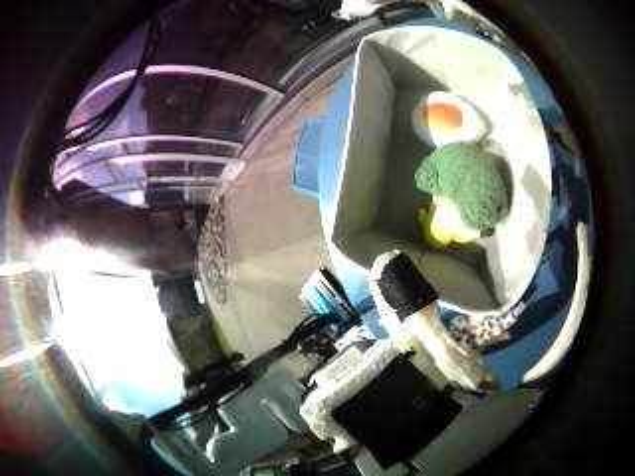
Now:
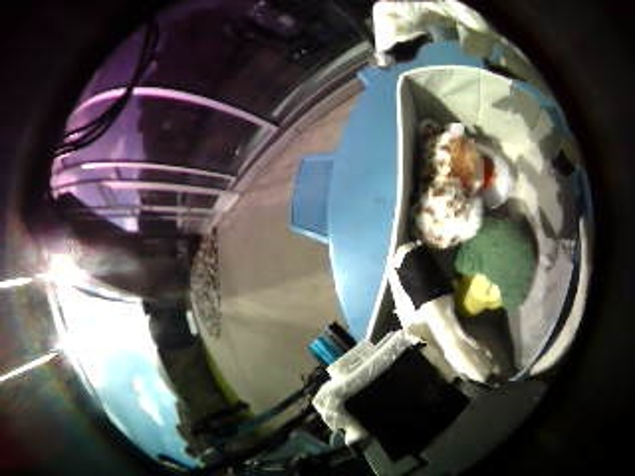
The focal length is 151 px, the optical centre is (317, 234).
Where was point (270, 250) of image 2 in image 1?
[275, 215]
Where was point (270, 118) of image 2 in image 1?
[277, 86]
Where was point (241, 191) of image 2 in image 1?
[247, 159]
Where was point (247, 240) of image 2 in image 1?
[252, 207]
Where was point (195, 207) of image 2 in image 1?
[202, 176]
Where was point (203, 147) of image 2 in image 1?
[209, 117]
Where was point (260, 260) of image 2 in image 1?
[265, 225]
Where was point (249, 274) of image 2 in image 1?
[254, 240]
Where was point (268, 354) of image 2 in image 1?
[270, 317]
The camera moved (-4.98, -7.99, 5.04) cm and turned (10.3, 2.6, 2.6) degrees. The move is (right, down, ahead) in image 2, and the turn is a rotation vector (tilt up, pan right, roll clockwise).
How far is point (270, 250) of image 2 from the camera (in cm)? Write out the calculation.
Match in image 1: (275, 215)
Lens distortion: small
Without the rotation = (275, 215) rotated by (-10.3, -2.6, -2.6) degrees = (268, 244)
Parallax in y = 244 - 250 = -6 px, too small to triangulate
Depth by eye ≈ 184.8 cm
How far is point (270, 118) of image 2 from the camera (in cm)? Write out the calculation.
Match in image 1: (277, 86)
Lens distortion: too large to triangulate
Depth by eye ≈ 129.7 cm
